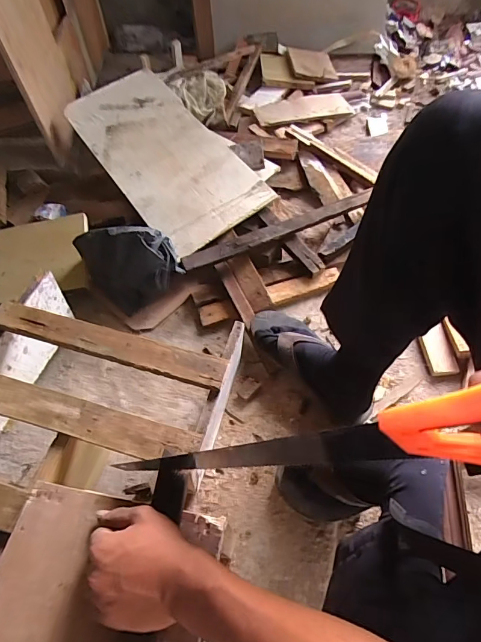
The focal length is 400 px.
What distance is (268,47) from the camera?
134.3cm

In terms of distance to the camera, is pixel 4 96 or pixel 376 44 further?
pixel 376 44

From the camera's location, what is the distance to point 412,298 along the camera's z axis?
1.550 feet

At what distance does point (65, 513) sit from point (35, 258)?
0.61 metres

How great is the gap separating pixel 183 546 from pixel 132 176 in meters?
0.81

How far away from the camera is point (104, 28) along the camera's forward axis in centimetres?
144.3

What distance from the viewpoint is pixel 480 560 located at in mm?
339

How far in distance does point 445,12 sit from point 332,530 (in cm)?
181.8

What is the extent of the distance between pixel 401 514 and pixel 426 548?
98 millimetres

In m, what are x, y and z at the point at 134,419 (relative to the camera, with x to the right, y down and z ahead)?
(-0.141, 0.133, 0.535)

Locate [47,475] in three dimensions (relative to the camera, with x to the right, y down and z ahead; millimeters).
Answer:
(-241, 194, 501)

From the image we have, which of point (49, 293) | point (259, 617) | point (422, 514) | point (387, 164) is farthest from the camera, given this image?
point (49, 293)

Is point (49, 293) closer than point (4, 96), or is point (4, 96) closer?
point (49, 293)

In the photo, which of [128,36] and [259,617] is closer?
[259,617]

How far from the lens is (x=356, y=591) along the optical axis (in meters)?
0.42

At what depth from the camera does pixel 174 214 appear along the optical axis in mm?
884

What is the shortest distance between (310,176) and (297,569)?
85.0 cm

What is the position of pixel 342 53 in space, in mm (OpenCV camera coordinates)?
(347, -901, 1362)

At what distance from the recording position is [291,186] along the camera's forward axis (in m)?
1.02

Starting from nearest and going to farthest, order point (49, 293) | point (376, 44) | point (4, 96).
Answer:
point (49, 293) → point (4, 96) → point (376, 44)

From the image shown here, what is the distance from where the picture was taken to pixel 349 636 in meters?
0.25

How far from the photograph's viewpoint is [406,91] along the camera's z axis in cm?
131.5

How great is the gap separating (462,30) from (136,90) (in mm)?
1242
